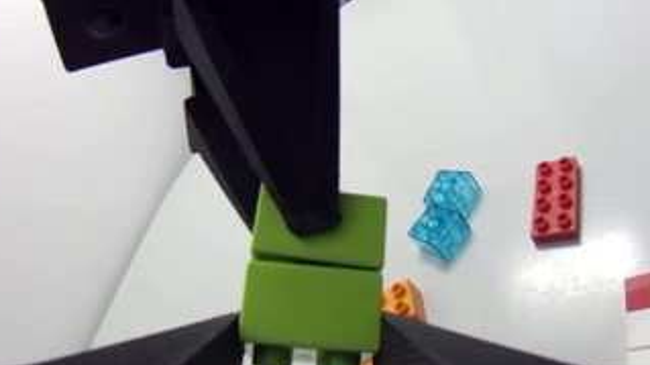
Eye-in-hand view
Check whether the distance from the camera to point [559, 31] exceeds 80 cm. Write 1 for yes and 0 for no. 0
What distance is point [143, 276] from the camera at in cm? 67.1
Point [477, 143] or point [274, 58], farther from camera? point [477, 143]
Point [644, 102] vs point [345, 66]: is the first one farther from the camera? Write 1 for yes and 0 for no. 0
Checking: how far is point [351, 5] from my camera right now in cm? 91.5
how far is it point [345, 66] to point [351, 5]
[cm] 29.0
